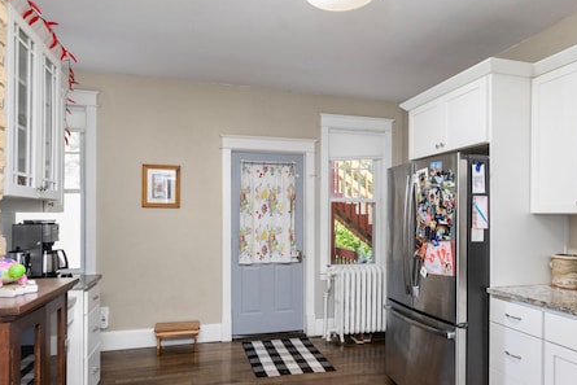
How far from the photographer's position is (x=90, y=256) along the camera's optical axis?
3.88m

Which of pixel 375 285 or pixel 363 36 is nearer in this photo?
pixel 363 36

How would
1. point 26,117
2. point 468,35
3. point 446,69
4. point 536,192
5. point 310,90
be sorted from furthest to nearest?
1. point 310,90
2. point 446,69
3. point 468,35
4. point 536,192
5. point 26,117

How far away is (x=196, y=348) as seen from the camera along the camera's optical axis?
13.1 ft

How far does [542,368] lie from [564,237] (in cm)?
99

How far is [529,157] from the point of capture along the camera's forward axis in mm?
2585

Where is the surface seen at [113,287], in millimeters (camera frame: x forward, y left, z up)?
(3951, 1691, -921)

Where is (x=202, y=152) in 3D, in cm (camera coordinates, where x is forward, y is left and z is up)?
(424, 88, 41)

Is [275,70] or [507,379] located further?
[275,70]

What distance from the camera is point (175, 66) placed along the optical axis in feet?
12.5

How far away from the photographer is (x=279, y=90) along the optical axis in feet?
14.6

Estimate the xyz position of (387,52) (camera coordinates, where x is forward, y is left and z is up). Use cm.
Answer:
(336, -82, 116)

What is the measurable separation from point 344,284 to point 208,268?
4.69 feet

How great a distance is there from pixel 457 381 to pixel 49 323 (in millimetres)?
2260

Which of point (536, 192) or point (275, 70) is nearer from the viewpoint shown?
point (536, 192)

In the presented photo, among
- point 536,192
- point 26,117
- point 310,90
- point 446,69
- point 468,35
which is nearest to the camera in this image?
point 26,117

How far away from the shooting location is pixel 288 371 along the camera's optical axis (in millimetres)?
3408

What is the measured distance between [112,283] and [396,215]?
2.76 meters

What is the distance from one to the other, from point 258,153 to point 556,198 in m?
2.87

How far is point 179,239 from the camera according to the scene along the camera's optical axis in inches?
163

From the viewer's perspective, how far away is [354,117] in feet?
15.2

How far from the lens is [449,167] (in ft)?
8.42

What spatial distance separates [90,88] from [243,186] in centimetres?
174
